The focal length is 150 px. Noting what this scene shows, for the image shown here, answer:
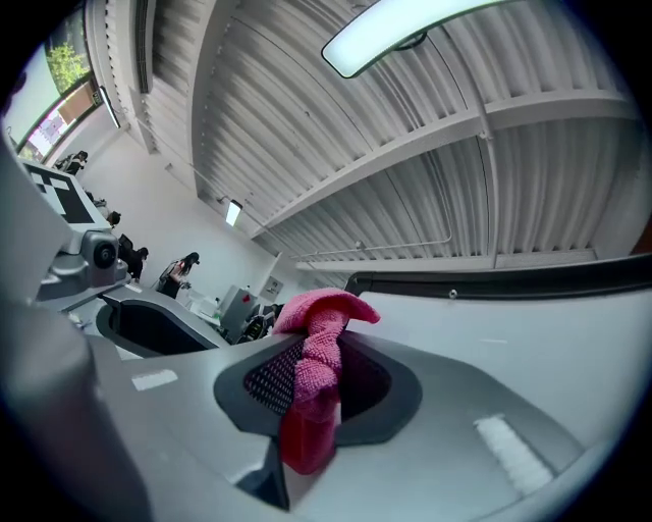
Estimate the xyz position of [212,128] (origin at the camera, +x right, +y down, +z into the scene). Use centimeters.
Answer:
(-133.4, -153.9, 131.2)

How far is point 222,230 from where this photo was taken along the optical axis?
3.229 m

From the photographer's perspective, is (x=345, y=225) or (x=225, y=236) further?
(x=225, y=236)

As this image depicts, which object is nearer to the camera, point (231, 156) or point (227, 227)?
point (231, 156)

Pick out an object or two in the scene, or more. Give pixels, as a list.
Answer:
- cloth (321, 325)

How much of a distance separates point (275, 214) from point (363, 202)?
58.44 inches

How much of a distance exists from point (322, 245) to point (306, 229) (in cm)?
42.5

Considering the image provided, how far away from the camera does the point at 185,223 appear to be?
2.736m

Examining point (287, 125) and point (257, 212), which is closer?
point (287, 125)

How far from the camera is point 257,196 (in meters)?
2.287

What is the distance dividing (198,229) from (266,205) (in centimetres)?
193.0

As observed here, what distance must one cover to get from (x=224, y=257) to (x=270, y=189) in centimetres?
213.5

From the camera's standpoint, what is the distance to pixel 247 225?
3346 mm

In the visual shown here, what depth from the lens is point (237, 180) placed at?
2112mm

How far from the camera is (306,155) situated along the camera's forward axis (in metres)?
1.324

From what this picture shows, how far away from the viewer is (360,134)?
95.9cm

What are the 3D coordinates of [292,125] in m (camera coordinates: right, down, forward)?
(-0.255, -1.114, 1.083)

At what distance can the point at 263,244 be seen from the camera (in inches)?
147.78
